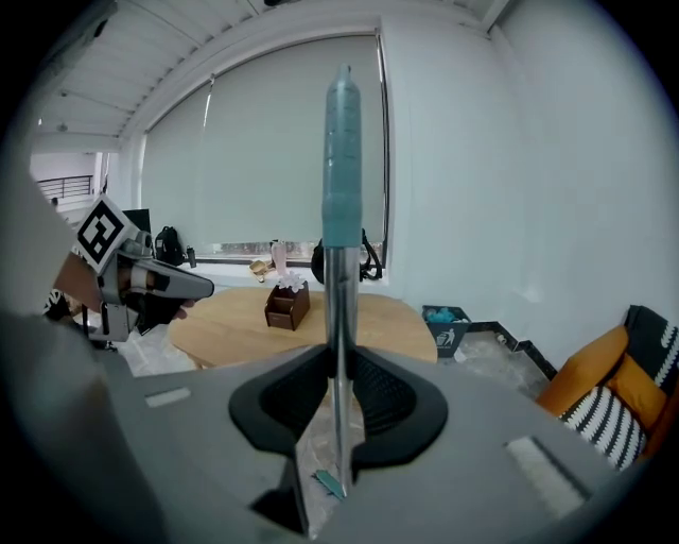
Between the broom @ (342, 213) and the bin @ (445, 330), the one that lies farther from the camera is the bin.
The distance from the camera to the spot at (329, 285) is 9.4 cm.
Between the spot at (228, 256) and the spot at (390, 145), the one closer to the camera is the spot at (390, 145).
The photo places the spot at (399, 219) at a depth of 86.9 cm.
